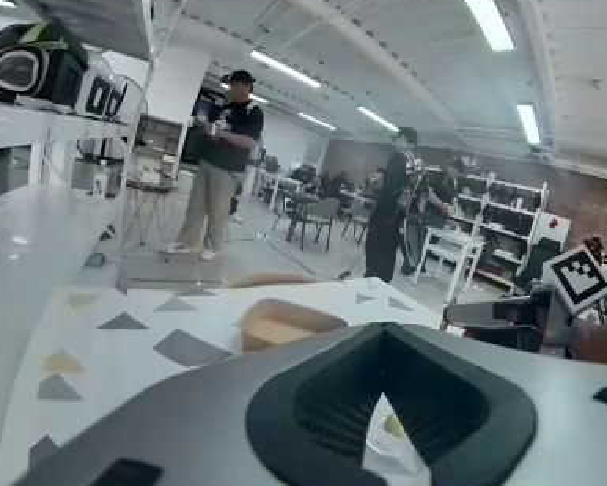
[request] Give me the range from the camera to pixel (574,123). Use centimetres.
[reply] 153.8 cm
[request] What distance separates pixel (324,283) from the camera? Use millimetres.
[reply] 669 mm
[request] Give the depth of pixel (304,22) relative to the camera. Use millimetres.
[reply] 2291 mm
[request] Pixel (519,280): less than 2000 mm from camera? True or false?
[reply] False
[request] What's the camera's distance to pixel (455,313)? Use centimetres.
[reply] 24.4 cm
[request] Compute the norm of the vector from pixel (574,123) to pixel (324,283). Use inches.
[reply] 157.1 in
